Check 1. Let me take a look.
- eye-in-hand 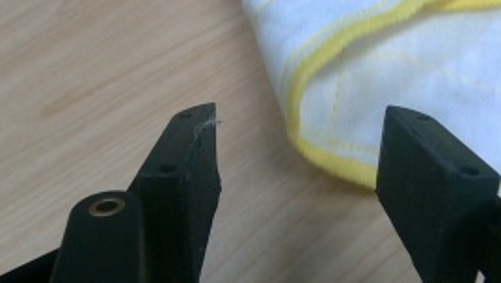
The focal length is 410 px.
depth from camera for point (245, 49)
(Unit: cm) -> 18.1 centimetres from the camera.
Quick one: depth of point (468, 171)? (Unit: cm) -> I'd estimate 7.2 centimetres.
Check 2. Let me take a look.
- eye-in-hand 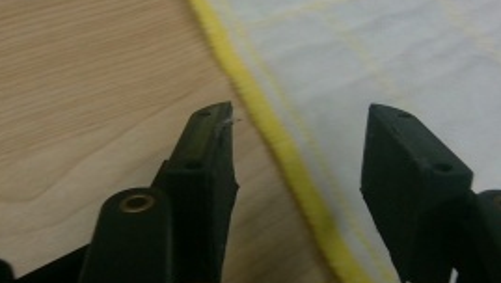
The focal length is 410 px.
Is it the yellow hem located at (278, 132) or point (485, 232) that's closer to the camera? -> That would be point (485, 232).
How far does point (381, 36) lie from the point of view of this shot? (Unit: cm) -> Its depth is about 15.5 centimetres.
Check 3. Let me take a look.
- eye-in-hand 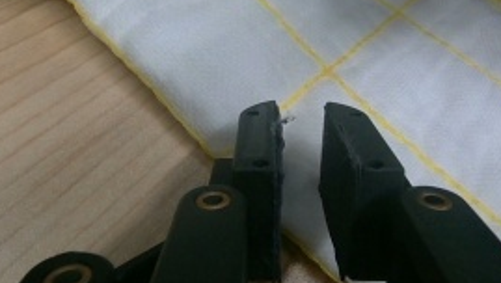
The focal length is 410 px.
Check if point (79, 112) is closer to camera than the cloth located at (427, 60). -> yes
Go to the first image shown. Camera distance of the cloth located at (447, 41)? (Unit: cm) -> About 14.5 centimetres.
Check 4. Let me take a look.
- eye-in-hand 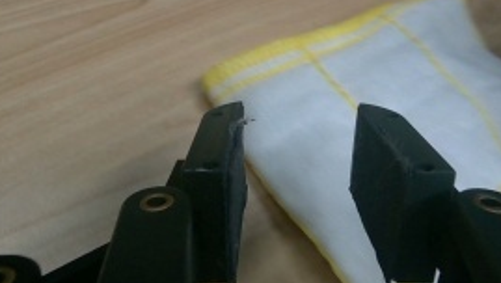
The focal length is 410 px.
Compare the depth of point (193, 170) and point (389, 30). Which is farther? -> Point (389, 30), it's more distant.
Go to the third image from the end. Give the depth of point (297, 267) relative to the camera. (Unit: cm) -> Close to 11.5 centimetres.
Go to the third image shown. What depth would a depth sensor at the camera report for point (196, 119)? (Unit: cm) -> Point (196, 119) sits about 11.7 centimetres away.
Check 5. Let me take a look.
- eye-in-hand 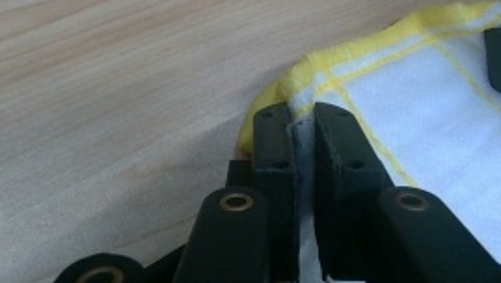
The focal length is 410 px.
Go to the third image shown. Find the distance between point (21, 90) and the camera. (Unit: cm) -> About 11.2 centimetres.
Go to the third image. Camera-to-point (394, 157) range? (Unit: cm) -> It's about 7.5 centimetres away.
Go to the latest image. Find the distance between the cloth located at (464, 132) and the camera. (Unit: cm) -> I'd say 10.9 centimetres.
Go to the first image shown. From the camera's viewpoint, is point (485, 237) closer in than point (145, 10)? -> yes
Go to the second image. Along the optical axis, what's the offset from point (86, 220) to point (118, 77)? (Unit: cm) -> 2.4 centimetres behind.
